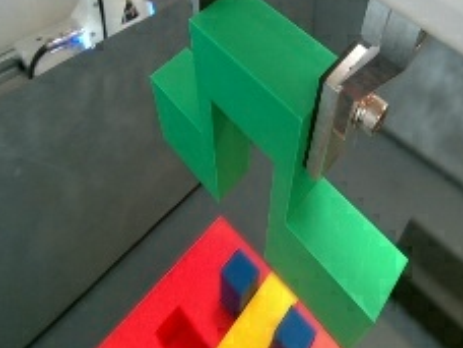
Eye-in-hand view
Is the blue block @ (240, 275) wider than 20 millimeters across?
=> Yes.
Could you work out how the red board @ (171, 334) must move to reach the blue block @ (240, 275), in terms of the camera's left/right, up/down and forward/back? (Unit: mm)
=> 82 millimeters right, 66 millimeters up, 52 millimeters back.
